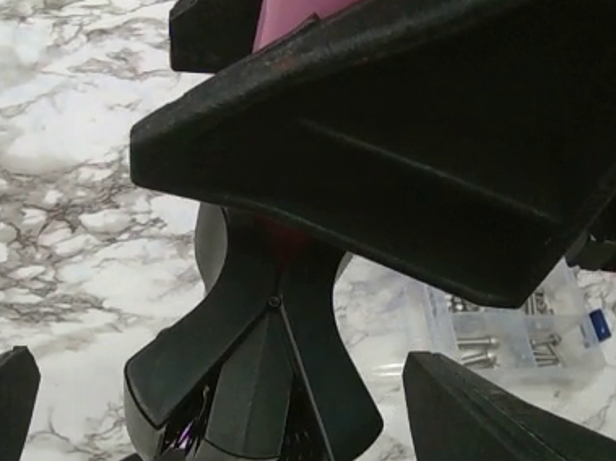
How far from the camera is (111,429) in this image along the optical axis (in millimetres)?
418

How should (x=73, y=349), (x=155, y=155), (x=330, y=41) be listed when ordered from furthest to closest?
(x=73, y=349)
(x=155, y=155)
(x=330, y=41)

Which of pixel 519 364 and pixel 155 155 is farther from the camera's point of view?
pixel 519 364

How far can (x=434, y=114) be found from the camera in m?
0.110

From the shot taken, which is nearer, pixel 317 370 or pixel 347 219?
pixel 347 219

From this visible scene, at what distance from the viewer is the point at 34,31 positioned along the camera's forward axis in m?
0.603

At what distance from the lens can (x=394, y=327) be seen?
1.738 feet

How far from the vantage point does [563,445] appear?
0.089 meters

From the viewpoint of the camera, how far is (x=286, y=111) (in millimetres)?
112

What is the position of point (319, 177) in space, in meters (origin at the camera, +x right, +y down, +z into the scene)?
(0.002, -0.010, 0.122)

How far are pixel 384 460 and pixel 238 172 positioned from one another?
39.2 centimetres

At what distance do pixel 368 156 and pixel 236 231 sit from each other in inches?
2.21

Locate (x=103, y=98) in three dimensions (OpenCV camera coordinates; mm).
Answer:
(-188, -121, 580)

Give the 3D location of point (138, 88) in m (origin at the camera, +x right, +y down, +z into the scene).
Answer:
(-0.159, -0.133, 0.599)

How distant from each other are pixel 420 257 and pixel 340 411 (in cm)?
5.0

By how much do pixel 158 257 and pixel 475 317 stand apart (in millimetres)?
271

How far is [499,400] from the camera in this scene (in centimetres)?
10.9

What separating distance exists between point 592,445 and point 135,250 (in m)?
0.448

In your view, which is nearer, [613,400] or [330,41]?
[330,41]

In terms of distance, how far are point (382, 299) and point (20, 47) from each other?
1.331 feet

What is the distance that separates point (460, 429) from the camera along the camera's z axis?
11.4 centimetres

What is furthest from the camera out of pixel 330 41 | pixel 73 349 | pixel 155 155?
pixel 73 349

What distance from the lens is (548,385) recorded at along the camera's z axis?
54.1 cm
